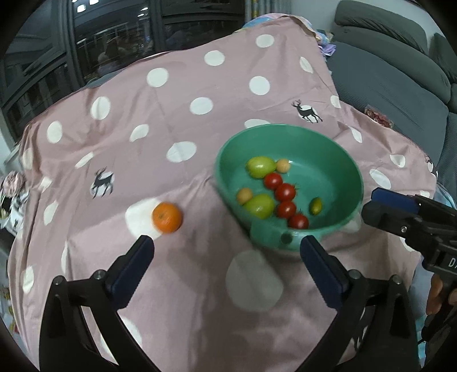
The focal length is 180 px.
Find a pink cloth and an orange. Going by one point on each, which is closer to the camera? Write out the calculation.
Pink cloth: at (177, 114), depth ≈ 46.7 cm
Orange: at (167, 216), depth ≈ 22.7 cm
Compare the depths: 22.7 < 46.7
Closer to the camera: orange
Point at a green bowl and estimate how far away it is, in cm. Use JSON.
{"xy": [337, 151], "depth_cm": 24.4}
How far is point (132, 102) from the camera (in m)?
0.43
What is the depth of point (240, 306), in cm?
16.2
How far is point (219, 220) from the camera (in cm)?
22.5
